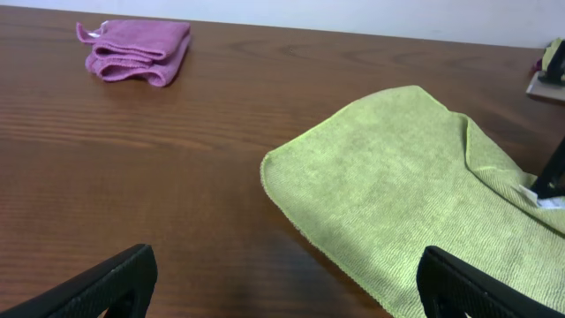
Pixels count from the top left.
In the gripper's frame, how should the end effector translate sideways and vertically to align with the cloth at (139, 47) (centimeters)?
Left by 18.6 centimeters; up by 4.1 centimeters.
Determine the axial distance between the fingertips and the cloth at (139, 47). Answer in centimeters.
32.0 centimeters.
